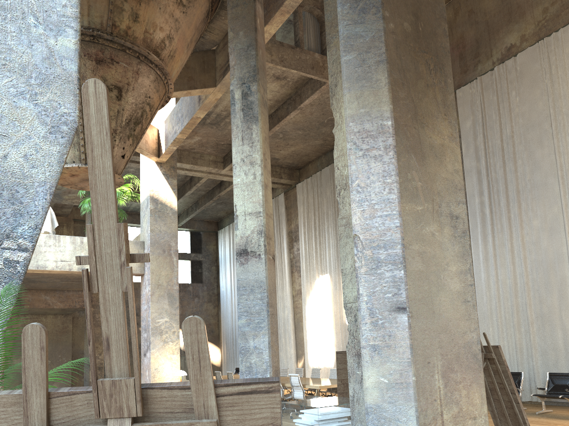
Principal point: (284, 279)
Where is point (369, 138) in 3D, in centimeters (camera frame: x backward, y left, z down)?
(-330, -57, -95)

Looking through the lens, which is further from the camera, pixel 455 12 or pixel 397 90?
pixel 455 12

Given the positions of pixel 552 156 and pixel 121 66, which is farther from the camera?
pixel 552 156

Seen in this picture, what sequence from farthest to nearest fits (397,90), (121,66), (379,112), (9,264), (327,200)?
(327,200)
(121,66)
(397,90)
(379,112)
(9,264)

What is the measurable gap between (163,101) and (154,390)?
5.89 meters

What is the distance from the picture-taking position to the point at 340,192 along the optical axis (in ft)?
15.3

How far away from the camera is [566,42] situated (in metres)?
11.2

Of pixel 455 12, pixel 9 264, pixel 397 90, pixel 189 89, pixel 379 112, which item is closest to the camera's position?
pixel 9 264

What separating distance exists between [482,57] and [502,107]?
1.84 m

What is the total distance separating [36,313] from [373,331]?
23.4m

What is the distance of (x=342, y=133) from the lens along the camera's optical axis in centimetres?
468

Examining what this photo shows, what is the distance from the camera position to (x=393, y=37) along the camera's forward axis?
179 inches

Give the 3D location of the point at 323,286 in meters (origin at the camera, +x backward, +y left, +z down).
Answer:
(-19.31, -1.55, 0.30)

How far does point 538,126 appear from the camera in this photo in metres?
11.8

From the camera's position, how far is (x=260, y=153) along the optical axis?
4924mm

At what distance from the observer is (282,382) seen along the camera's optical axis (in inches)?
493

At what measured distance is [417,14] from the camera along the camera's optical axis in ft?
15.7

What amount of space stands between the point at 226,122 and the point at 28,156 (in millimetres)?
14821

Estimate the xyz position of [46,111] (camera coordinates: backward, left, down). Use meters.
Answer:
(-2.68, 1.30, -0.92)

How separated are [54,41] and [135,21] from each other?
282 centimetres

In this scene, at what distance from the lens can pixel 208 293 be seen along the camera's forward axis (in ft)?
93.8

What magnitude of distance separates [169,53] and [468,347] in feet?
15.2
